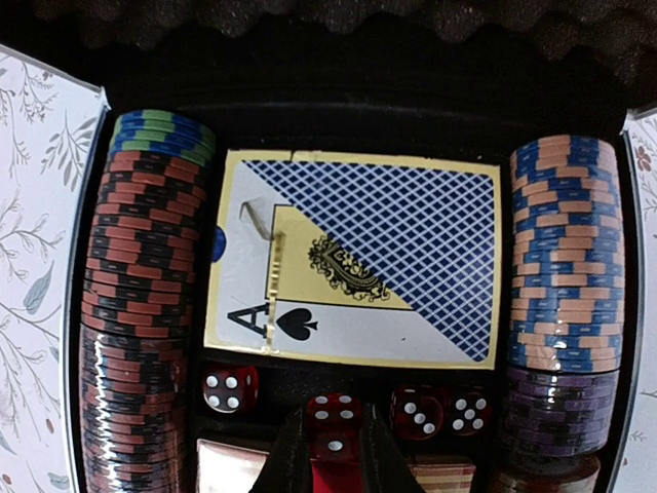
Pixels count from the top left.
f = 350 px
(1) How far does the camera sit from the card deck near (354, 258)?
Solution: 101 millimeters
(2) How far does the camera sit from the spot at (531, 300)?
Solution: 90 millimeters
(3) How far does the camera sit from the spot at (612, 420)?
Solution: 81 millimeters
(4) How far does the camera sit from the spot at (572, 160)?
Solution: 84 millimeters
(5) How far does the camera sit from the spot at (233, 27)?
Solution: 92 millimeters
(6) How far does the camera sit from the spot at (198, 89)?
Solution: 100 millimeters
